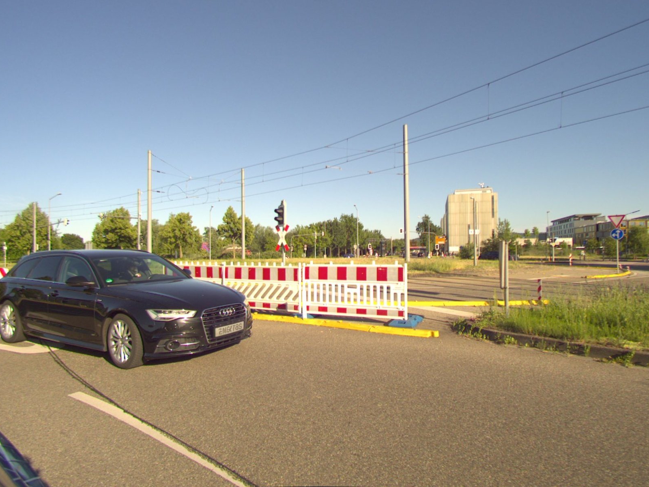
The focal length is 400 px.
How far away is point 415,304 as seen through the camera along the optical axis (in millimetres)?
9289

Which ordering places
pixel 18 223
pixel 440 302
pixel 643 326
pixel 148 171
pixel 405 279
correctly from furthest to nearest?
1. pixel 18 223
2. pixel 148 171
3. pixel 440 302
4. pixel 405 279
5. pixel 643 326

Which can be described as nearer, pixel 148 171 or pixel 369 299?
pixel 369 299

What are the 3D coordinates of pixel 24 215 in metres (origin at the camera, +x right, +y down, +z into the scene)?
(-48.08, -4.41, 64.35)

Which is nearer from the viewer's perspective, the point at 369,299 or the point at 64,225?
the point at 369,299

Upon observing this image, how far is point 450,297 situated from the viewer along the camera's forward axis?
34.2 ft

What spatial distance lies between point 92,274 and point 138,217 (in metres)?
44.8

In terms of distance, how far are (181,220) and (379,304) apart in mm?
70705

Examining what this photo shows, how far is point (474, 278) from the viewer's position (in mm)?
16600

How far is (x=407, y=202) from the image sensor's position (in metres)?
24.8

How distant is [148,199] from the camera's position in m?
30.6

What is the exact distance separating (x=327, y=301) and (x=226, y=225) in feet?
232

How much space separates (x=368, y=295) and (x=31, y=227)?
246ft

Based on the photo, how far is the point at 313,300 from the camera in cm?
966

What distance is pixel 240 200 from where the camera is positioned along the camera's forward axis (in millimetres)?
37270

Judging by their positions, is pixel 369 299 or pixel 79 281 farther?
pixel 369 299

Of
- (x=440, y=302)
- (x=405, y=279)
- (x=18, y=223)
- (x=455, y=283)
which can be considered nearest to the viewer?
(x=405, y=279)

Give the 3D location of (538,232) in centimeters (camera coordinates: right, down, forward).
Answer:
(3477, -178, 6623)

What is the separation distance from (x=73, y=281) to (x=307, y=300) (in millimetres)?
5288

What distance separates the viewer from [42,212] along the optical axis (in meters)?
66.5

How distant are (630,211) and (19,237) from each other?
78.8 metres

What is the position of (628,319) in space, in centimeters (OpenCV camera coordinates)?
(407, 99, 546)

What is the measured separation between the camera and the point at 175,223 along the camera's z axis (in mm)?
73564
